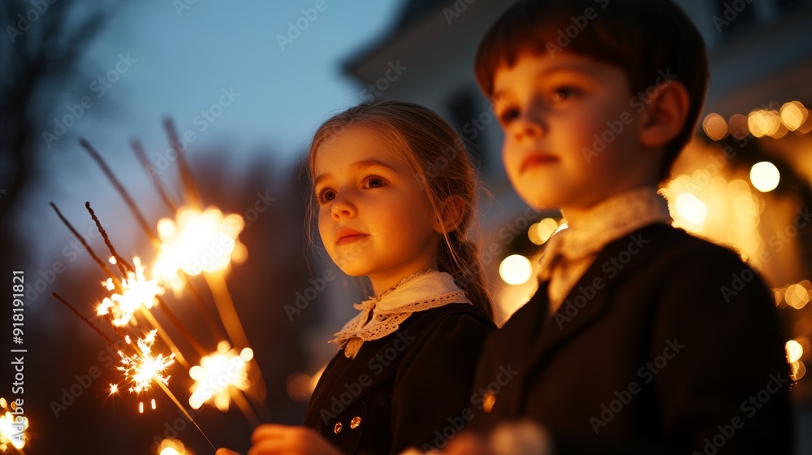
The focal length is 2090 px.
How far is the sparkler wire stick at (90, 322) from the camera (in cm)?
195.0
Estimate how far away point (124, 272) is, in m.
2.00
